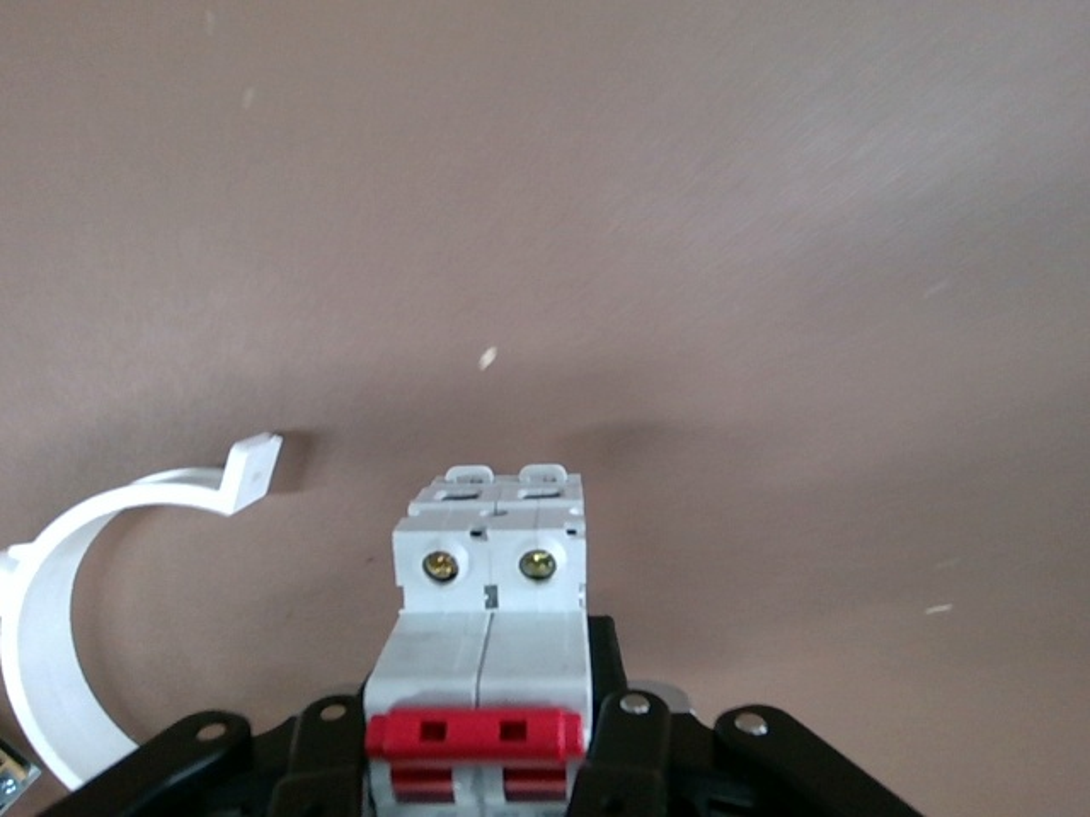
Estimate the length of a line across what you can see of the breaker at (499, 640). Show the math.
True size ≈ 3.6 cm
Opposite edges: (389, 640), (586, 640)
Size in pixels = 586 - 389 = 197 px
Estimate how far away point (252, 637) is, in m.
0.220
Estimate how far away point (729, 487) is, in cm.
20.0
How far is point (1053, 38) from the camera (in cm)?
17.4
